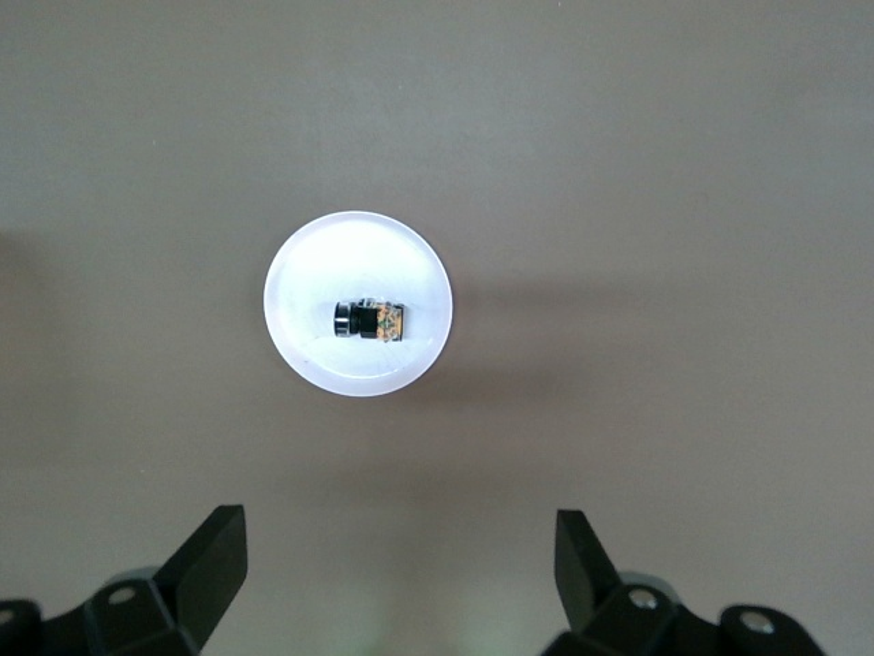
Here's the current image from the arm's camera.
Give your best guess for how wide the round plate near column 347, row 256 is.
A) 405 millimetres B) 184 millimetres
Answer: B)
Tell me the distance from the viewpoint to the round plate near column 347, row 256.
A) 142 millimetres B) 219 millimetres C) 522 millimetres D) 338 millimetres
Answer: C)
